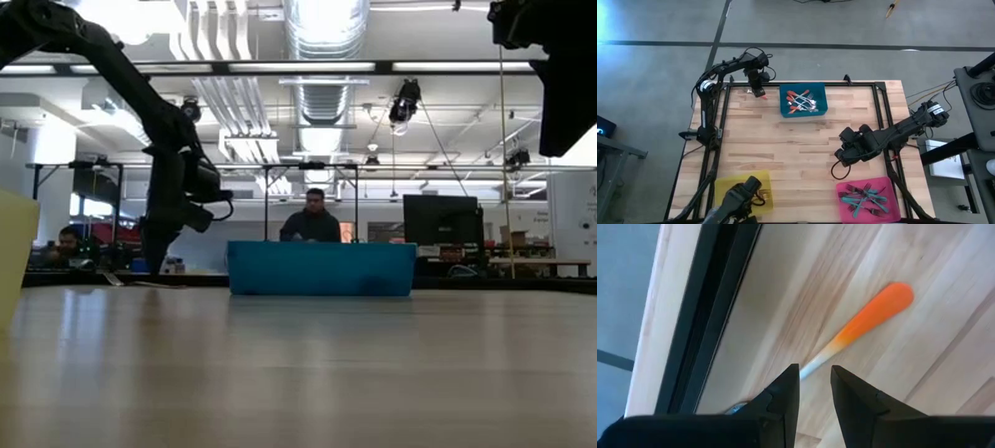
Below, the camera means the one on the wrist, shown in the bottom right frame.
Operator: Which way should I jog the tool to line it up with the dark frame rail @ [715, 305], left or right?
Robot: Left.
